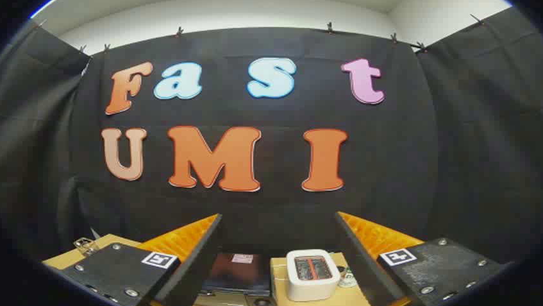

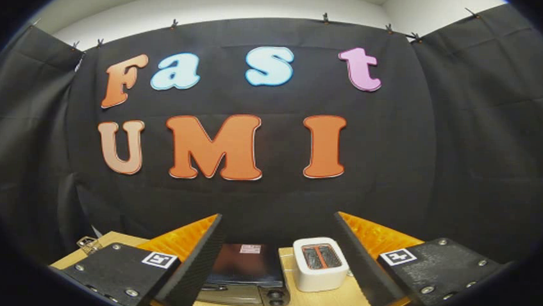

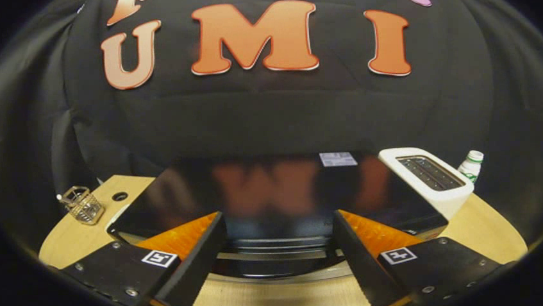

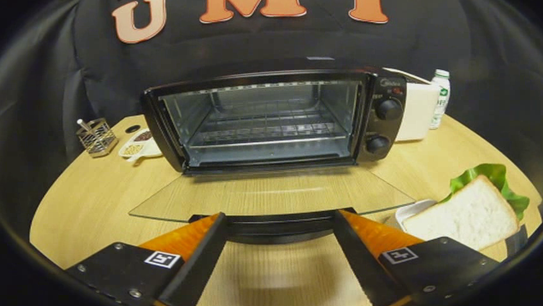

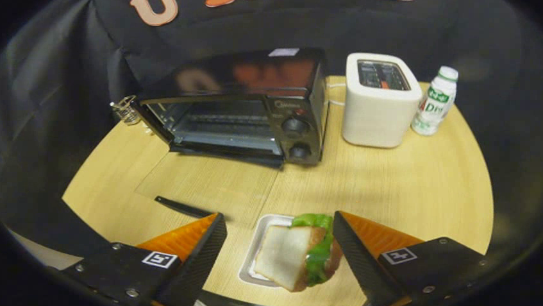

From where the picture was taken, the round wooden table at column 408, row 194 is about 0.28 m away.
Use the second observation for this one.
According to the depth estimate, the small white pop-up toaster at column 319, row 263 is 0.42 m from the camera.
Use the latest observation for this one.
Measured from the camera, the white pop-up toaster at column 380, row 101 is 0.26 m away.
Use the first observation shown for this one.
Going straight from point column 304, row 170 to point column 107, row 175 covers 0.90 m.
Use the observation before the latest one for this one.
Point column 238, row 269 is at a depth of 0.19 m.
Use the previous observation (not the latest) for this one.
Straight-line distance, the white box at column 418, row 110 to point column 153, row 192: 0.51 m.
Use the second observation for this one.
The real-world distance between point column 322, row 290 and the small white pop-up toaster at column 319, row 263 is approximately 0.10 m.
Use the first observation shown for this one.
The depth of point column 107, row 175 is 0.74 m.
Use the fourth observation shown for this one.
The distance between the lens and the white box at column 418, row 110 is 0.31 m.
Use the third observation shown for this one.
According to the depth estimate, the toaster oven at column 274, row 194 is 0.24 m from the camera.
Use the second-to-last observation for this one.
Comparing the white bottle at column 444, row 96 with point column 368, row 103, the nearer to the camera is point column 368, row 103.
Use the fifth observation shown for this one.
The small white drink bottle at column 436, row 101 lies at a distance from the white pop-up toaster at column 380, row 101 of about 0.14 m.
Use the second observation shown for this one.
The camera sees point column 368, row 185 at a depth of 0.76 m.
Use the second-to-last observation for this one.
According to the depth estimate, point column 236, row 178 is 0.33 m from the camera.
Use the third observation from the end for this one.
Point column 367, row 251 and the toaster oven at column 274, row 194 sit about 0.16 m from each other.
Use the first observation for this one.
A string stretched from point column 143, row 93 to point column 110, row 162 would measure 0.40 m.
